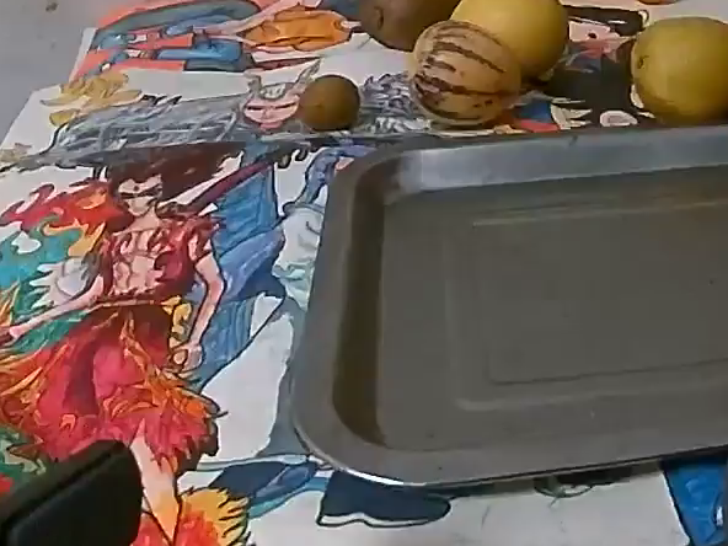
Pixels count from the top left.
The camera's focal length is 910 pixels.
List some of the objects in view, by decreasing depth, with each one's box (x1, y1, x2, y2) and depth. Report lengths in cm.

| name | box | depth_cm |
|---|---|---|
| brown round fruit | [298, 75, 360, 132] | 43.8 |
| striped pepino melon | [408, 20, 524, 128] | 41.4 |

